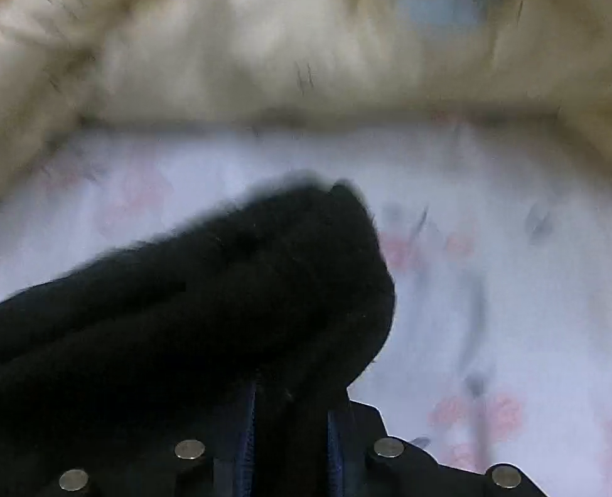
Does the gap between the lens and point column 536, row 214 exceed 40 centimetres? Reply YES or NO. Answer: NO
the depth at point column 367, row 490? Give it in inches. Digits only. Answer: 2.6
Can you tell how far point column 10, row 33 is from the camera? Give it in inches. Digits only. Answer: 5.0
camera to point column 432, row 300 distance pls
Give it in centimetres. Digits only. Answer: 13.8
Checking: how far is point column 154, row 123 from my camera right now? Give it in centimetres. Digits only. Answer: 19.2
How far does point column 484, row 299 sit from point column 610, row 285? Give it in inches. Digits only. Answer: 2.5
